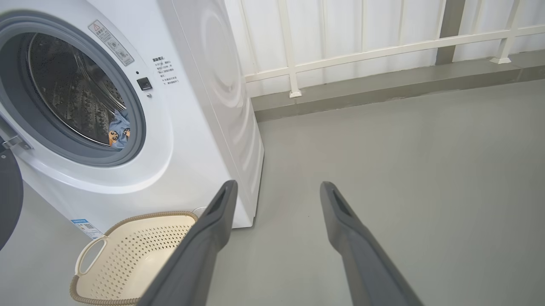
Query: Depth of the white railing at x=361, y=46 from the viewer?
Result: 104.5 centimetres
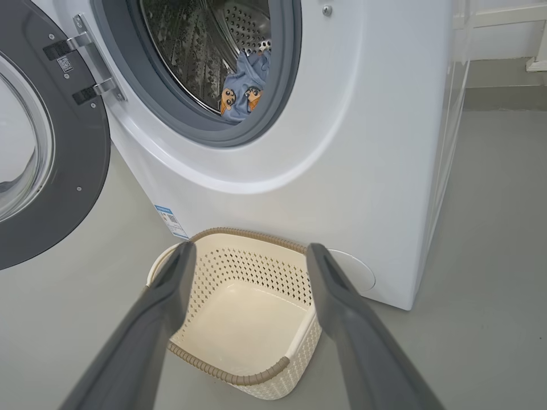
Query: Depth of the washing machine door at x=77, y=148 from the viewer?
Result: 42.6 centimetres
